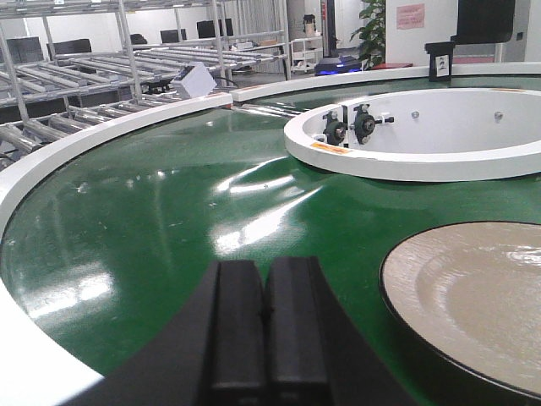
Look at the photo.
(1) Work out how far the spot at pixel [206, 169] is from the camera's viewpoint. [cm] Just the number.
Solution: 79.6
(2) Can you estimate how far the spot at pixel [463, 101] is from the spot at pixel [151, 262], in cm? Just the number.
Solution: 94.5
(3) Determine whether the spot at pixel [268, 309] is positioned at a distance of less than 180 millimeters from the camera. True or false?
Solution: true
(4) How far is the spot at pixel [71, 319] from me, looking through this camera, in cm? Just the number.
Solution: 39.0
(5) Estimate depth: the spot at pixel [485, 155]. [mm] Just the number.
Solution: 605
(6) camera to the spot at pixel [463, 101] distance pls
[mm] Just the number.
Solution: 1092
